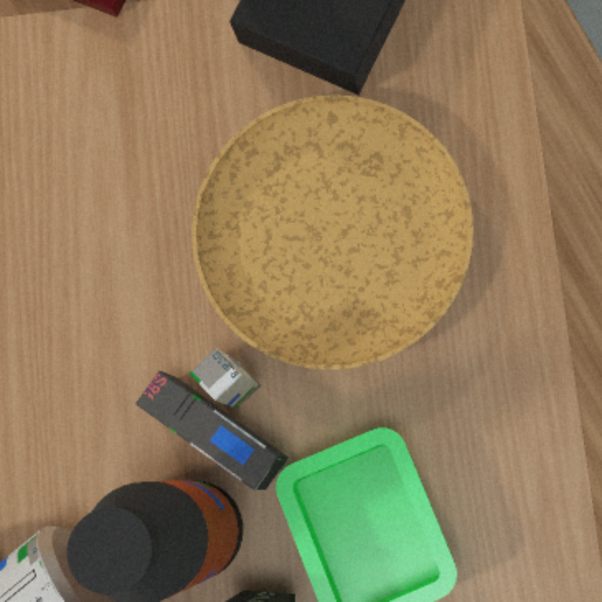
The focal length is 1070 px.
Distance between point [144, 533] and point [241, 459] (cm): 10.8
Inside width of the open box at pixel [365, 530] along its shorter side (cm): 4.8
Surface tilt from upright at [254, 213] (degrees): 90
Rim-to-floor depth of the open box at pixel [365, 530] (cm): 2.2
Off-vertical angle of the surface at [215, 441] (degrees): 90
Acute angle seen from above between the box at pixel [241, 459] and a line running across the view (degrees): 36
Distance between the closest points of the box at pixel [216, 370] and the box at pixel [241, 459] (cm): 0.5
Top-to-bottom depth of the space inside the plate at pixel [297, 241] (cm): 1.2
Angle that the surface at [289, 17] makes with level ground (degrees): 0
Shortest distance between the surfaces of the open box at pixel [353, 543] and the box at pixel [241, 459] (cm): 0.4
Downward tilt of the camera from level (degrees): 79
